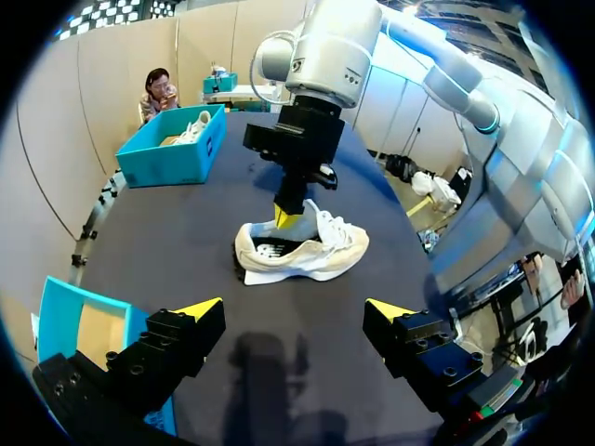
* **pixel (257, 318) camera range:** 13 in.
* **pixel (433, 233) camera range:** 43 in.
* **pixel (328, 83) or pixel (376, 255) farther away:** Pixel (376, 255).
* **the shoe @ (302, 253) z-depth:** 13 in.
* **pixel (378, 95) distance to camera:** 68 in.
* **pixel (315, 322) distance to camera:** 13 in.
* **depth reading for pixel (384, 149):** 89 in.
